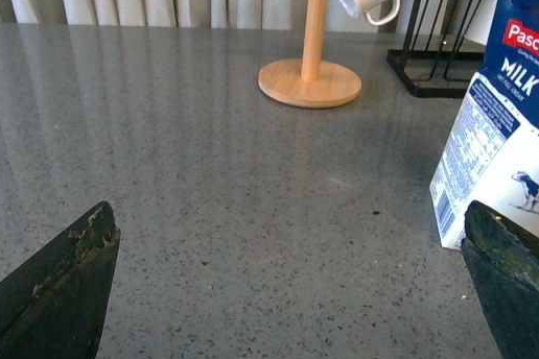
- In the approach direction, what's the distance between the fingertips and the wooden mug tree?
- About 0.392 meters along the axis.
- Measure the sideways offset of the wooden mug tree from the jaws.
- About 0.073 meters to the right, I think.
